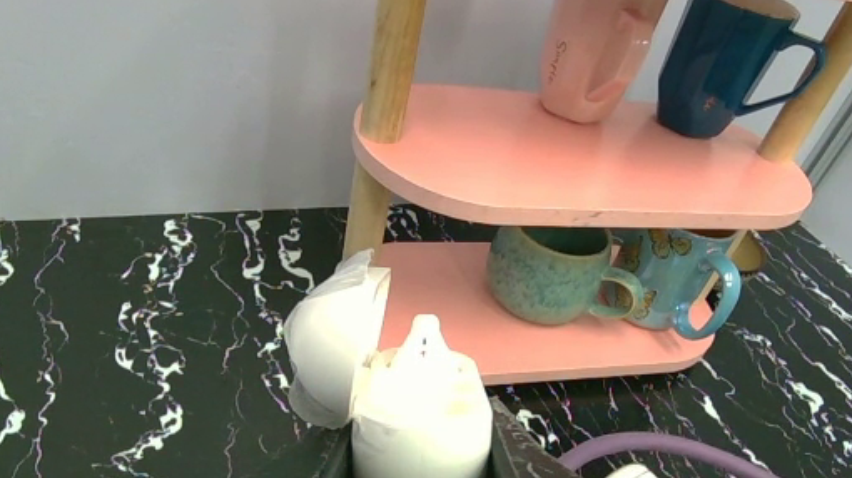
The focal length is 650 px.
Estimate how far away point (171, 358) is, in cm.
53.1
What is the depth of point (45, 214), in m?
0.618
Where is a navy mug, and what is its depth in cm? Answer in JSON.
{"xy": [734, 29], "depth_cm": 49.9}
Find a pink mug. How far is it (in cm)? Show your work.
Position in the image: (608, 4)
Opposite edges: (550, 25), (644, 56)
Size in the image = √((644 - 550)² + (56 - 25)²) = 99 px
Physical size ≈ 7.6 cm
Depth = focal length · physical size / size in the image = 650 · 7.6 / 99 = 49.9 cm
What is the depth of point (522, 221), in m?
0.440
